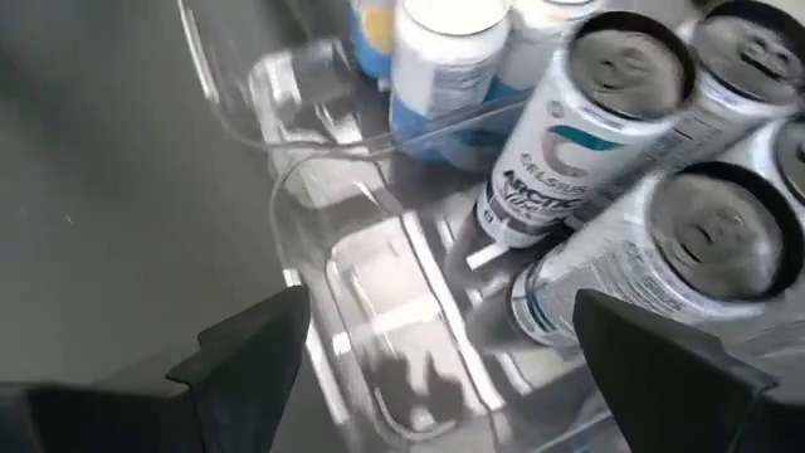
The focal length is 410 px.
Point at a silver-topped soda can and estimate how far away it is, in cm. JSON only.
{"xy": [613, 92], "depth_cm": 16.2}
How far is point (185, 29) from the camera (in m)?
0.36
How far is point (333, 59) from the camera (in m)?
0.36
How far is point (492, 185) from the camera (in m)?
0.27
